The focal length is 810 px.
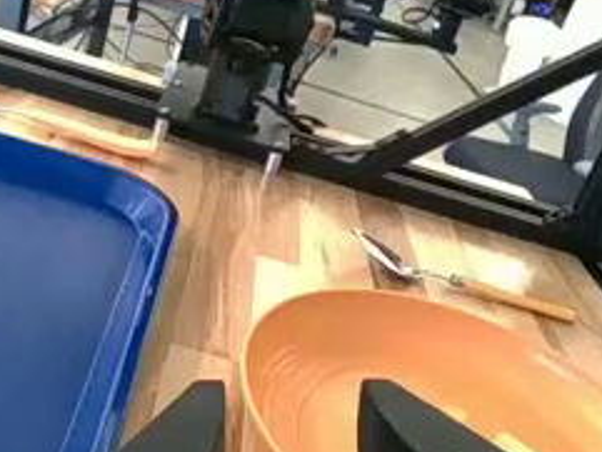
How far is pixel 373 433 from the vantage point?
0.098 m

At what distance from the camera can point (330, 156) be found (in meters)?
0.773

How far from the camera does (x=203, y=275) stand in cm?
52.4

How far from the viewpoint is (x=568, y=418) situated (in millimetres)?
461

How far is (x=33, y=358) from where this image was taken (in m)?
0.386

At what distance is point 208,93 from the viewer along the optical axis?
2.463ft

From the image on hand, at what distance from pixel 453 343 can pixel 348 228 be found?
0.214m

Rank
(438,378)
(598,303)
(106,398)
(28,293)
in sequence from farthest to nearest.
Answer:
(598,303) > (438,378) > (28,293) > (106,398)

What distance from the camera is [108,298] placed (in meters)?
0.459

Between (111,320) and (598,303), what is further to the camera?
(598,303)

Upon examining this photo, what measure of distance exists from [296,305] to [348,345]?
0.044m

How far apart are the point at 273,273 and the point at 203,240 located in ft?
0.183

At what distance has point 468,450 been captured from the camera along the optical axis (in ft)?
0.275

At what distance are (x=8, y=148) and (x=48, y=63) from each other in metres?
0.247

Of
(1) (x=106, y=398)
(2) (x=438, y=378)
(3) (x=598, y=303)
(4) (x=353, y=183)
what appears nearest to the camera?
(1) (x=106, y=398)

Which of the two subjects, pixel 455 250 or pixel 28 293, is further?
pixel 455 250

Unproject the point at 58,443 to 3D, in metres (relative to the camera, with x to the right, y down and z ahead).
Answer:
(-0.105, 0.094, 0.338)

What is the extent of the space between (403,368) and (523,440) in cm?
7.7

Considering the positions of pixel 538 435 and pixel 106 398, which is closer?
pixel 106 398

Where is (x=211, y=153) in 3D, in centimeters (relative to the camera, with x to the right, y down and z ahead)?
(-8.4, -6.6, 74.5)

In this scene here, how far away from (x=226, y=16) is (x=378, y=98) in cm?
293.3

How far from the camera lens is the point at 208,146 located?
0.761 meters

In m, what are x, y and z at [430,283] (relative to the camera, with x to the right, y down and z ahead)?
(0.099, 0.045, 0.637)
